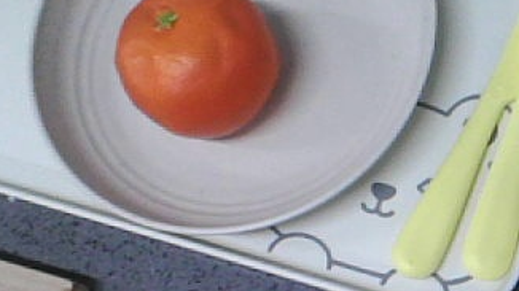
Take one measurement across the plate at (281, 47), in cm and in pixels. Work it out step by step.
Real size ~ 19.4 cm
Edges: (34, 47), (432, 47)
Apparent size = 432 - 34 = 398 px
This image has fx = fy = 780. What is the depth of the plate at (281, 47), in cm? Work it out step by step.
Depth = focal length * real size / apparent size = 780 * 19.4 / 398 = 38.0 cm
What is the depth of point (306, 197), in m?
0.361
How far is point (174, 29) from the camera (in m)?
0.334
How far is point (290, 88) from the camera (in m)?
0.387
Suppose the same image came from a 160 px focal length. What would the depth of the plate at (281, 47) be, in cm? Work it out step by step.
Depth = focal length * real size / apparent size = 160 * 19.4 / 398 = 7.8 cm
